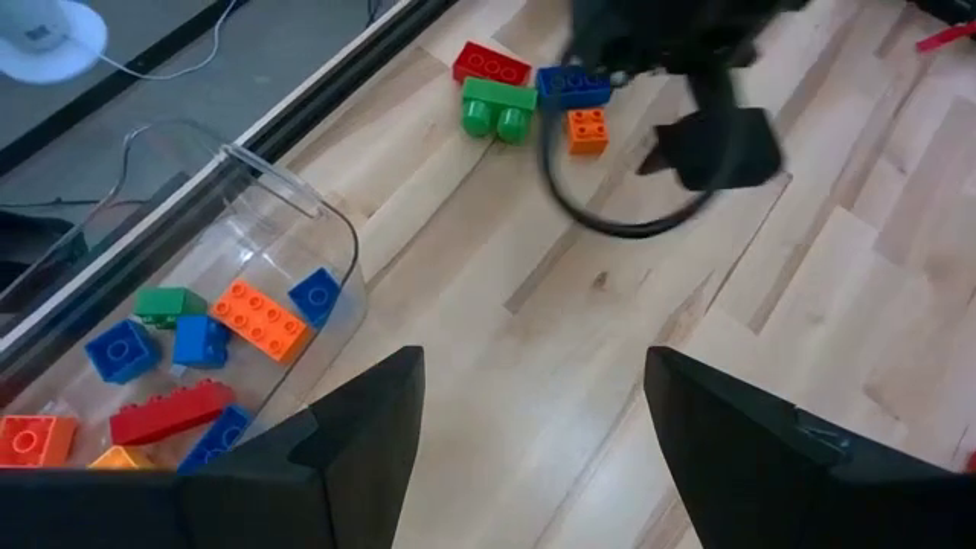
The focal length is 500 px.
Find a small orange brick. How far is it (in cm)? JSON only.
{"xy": [584, 121], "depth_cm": 42.7}
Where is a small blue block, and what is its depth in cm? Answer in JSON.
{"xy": [124, 351], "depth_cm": 34.1}
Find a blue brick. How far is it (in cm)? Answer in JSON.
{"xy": [584, 90], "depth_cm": 44.2}
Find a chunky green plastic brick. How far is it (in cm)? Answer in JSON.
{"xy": [163, 304], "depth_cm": 33.3}
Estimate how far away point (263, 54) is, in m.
1.463
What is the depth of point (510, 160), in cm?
43.3
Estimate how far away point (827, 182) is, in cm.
44.7
